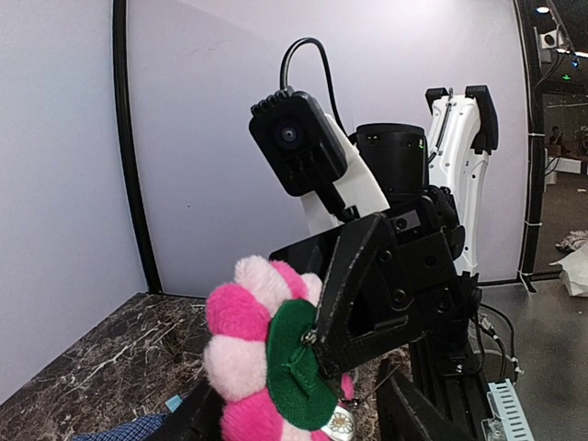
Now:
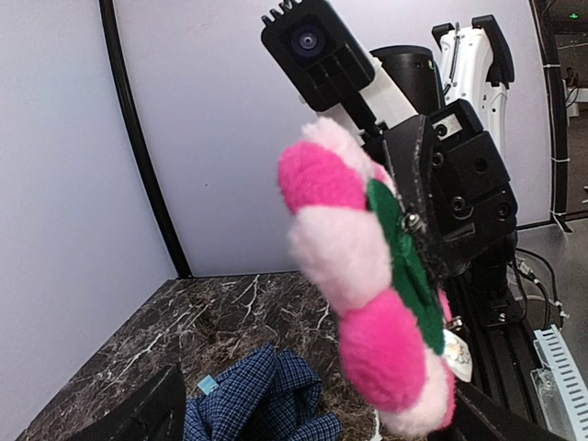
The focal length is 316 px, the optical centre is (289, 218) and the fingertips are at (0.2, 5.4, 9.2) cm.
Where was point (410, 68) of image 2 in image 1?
[400, 146]
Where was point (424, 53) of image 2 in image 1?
[417, 133]
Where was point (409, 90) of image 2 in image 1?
[396, 164]
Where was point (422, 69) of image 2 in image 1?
[412, 148]
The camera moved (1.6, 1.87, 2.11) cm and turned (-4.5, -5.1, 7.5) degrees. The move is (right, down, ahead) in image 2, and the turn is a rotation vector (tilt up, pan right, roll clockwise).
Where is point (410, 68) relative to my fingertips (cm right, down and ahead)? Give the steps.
Same point in image 1: (400, 146)
Lens distortion: too large to triangulate
Depth by eye ≈ 19.0 cm
Right of the camera ≈ 8.3 cm
Down from the camera ≈ -10.4 cm
Offset = (right, down, depth) - fingertips = (8.3, -10.4, 19.0) - (0.2, 5.4, 9.2) = (8.1, -15.8, 9.8) cm
Would closing now pinch that exact spot? no
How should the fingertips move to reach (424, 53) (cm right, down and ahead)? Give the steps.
Same point in image 1: (417, 133)
Lens distortion: too large to triangulate
Depth by eye ≈ 19.0 cm
Right of the camera ≈ 9.6 cm
Down from the camera ≈ -11.8 cm
Offset = (right, down, depth) - fingertips = (9.6, -11.8, 19.0) - (0.2, 5.4, 9.2) = (9.4, -17.2, 9.8) cm
Would closing now pinch that exact spot? no
